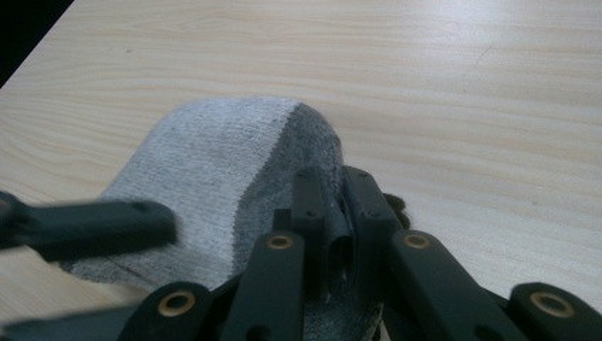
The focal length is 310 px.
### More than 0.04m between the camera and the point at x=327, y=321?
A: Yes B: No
A

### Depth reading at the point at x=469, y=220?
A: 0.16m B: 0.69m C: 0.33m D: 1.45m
A

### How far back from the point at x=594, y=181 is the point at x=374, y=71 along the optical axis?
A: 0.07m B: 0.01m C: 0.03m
A

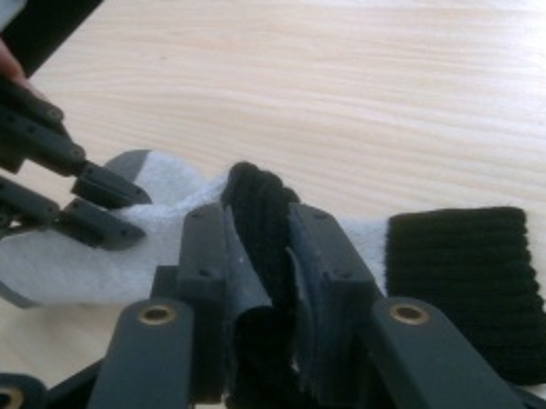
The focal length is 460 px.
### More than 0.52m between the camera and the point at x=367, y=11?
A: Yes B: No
B

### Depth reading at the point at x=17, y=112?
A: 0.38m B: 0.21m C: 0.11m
B

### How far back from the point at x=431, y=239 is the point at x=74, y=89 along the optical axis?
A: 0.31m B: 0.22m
B

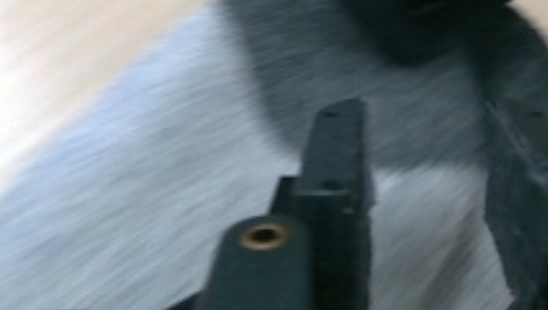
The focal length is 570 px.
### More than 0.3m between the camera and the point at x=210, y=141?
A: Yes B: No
B

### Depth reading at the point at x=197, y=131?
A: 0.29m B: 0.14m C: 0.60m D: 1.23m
B

